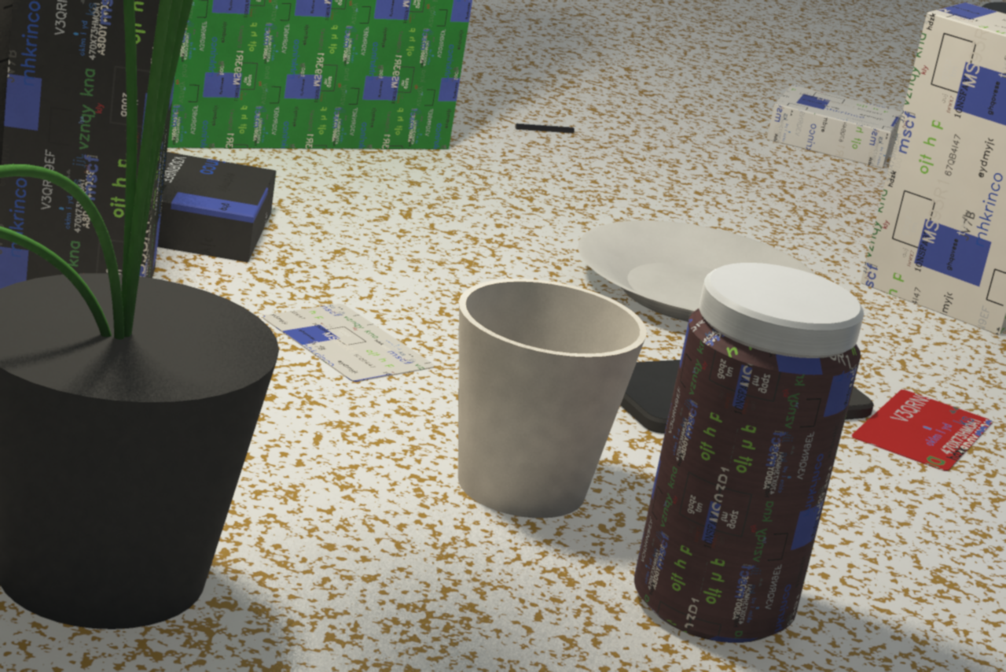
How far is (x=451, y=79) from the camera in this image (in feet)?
4.57

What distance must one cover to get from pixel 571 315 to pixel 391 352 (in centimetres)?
14.5

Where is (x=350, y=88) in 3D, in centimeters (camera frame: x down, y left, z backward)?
(-16.5, 10.2, -136.1)

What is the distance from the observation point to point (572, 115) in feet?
5.05

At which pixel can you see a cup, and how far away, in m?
(538, 395), 0.900 m

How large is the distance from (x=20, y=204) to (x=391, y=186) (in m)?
0.34

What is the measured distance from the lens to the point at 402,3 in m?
1.35

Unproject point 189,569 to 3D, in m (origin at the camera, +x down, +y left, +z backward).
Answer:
(0.091, 0.123, -0.799)

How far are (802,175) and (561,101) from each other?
0.20 metres

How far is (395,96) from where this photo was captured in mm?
1378

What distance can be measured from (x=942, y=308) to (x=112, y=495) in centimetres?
66.5

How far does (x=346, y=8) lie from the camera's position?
133.5cm

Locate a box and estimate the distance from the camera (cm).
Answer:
(214, 206), 115.6 cm

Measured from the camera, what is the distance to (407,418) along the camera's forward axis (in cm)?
101.1

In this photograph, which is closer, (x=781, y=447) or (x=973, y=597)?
(x=781, y=447)

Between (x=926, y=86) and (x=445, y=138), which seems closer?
(x=926, y=86)

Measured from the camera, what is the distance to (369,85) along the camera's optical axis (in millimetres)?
1366

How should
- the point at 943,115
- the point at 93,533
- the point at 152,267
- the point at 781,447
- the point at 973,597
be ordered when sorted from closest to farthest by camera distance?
the point at 93,533
the point at 781,447
the point at 973,597
the point at 152,267
the point at 943,115

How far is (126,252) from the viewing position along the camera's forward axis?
0.78 m
